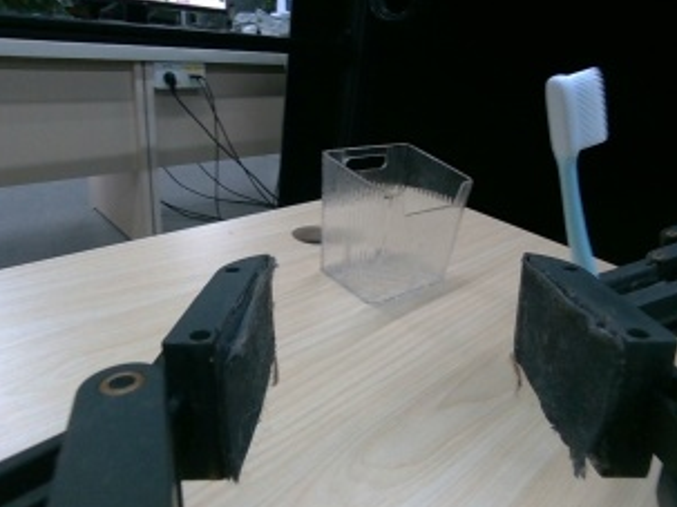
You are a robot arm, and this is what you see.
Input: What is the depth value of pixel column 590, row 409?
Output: Its depth is about 2.9 inches.
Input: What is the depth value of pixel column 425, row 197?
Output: Its depth is about 18.4 inches.
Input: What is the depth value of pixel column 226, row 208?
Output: Its depth is about 86.9 inches.
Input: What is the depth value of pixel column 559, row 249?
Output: Its depth is about 22.6 inches.
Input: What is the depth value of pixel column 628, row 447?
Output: Its depth is about 2.8 inches.
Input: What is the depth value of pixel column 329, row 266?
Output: Its depth is about 17.9 inches.
